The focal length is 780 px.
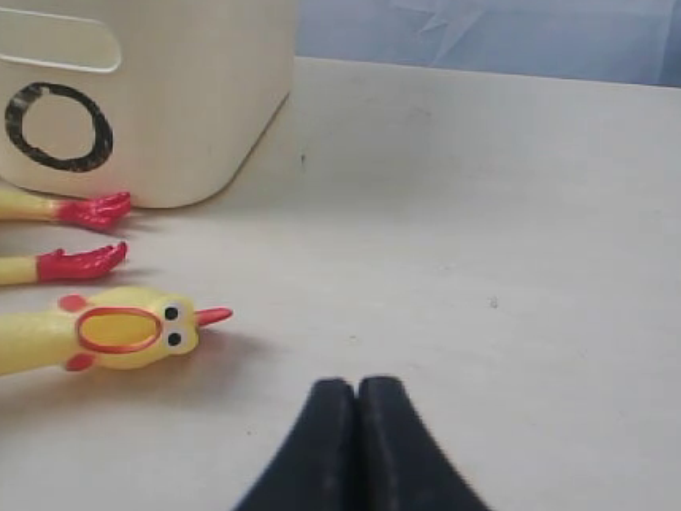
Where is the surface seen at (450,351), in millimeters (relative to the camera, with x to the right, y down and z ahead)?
(54, 47, 386)

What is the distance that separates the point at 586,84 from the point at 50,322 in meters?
0.485

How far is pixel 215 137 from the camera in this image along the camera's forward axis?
1.523ft

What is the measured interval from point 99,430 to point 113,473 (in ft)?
0.079

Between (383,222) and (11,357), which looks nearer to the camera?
(11,357)

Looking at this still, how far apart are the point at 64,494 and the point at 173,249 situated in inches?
6.42

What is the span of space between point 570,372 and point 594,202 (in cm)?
16.4

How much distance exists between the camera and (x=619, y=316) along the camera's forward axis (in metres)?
0.410

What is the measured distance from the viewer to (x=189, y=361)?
375mm

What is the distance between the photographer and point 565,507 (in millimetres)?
316

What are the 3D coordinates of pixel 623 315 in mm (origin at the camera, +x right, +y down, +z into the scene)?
(149, 31, 412)

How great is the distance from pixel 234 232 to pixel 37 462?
17.8 centimetres

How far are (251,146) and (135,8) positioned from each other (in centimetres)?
16.0

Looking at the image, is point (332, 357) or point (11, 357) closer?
point (11, 357)

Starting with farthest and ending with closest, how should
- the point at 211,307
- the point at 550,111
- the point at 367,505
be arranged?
the point at 550,111 > the point at 211,307 > the point at 367,505

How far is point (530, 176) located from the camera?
52.6 cm

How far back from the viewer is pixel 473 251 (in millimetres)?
453

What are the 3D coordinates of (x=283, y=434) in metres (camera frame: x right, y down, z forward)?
(-0.025, 0.077, 0.341)

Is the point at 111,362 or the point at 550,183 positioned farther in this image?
the point at 550,183

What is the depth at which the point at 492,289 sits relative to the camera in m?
0.426

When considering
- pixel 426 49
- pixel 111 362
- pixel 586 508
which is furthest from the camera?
pixel 426 49

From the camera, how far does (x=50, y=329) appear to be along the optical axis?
33.6cm

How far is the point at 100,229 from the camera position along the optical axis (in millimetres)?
460
